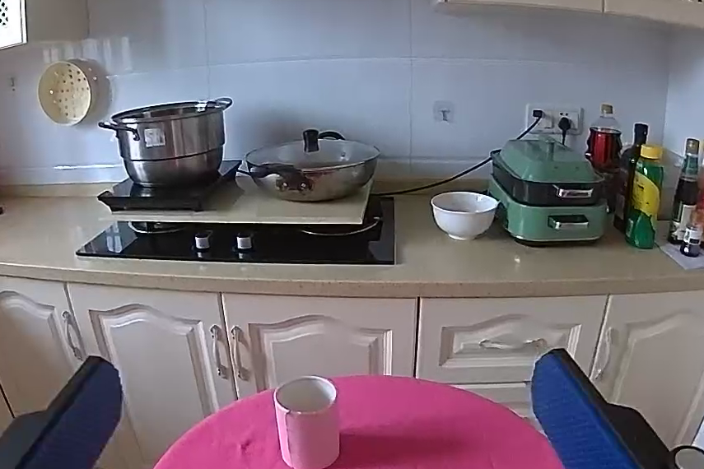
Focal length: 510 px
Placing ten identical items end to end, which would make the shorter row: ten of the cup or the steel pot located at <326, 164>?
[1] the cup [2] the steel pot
1
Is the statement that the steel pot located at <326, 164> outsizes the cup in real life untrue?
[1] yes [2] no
2
